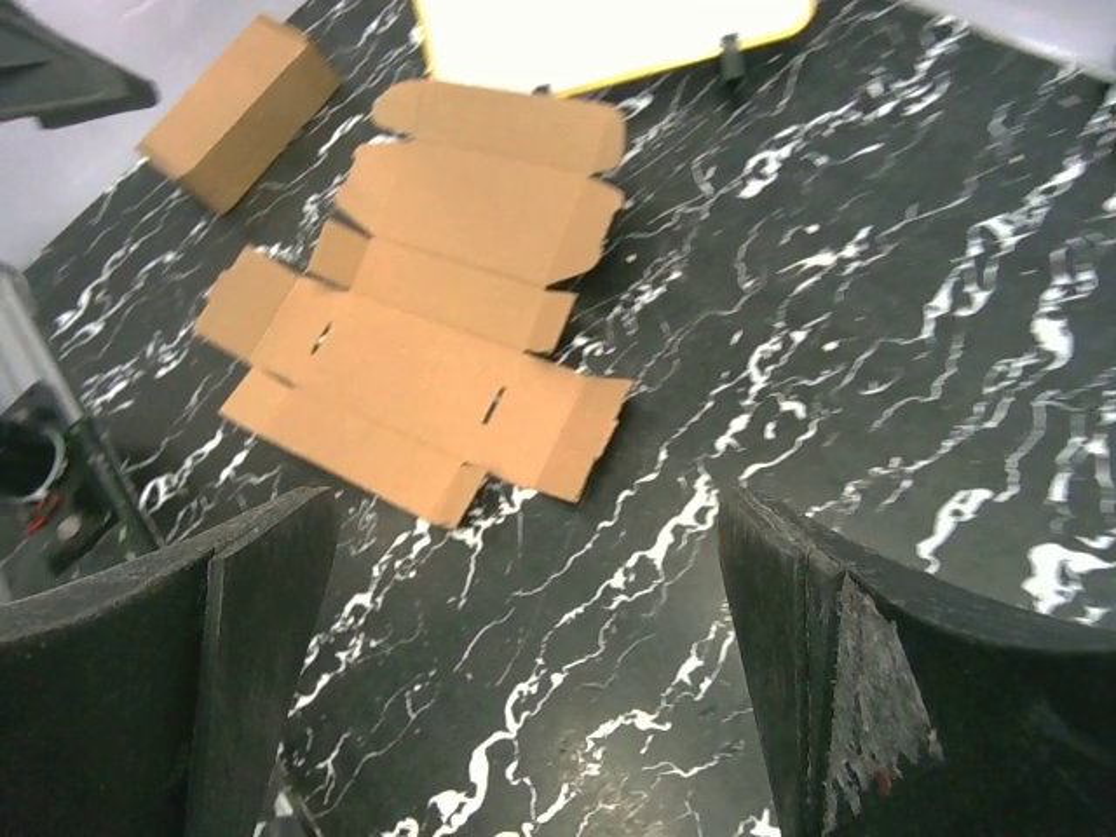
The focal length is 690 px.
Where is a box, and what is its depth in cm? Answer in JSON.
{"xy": [272, 79], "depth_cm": 62.9}
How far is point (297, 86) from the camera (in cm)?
64.4
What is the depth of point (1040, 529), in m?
0.365
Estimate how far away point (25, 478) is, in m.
0.564
